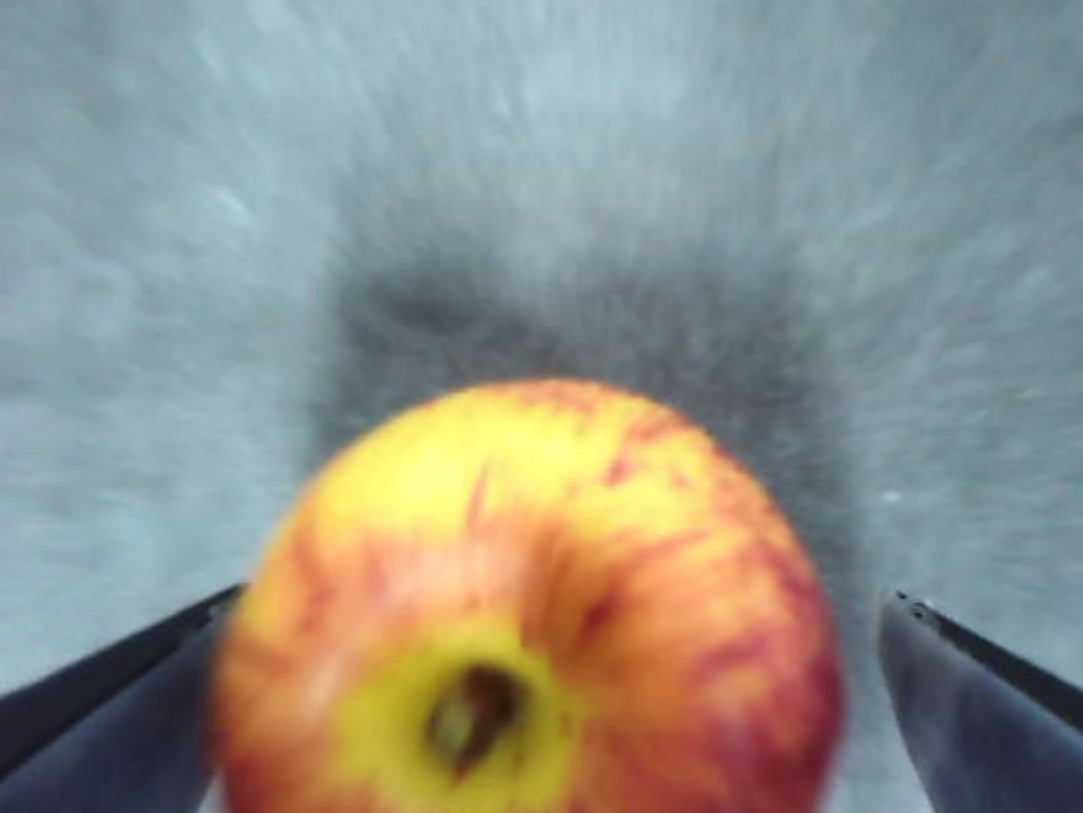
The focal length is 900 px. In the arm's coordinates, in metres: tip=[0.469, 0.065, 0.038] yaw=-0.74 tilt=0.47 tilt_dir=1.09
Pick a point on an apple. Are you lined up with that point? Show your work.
Apple: at (527, 649)
Spot straight below the gripper: (587, 610)
Offset right in the picture ≈ -0.001 m
Offset up in the picture ≈ 0.001 m
Picture right, in the arm's axes = (cos(yaw), sin(yaw)) = (cos(-0.74), sin(-0.74)) = (0.738, -0.674)
Picture up, in the arm's axes = (-sin(yaw), cos(yaw)) = (0.674, 0.738)
Move = offset right × picture right + offset up × picture up = -0.001 × (0.738, -0.674) + 0.001 × (0.674, 0.738) = (0.000, 0.001) m
Target = tip + move = (0.469, 0.065) + (0.000, 0.001) = (0.469, 0.066) m
Length of the move = √(0.000² + 0.001²) = 0.001 m
Lined up (within 0.02 m)? 0.001 < 0.02, so yes
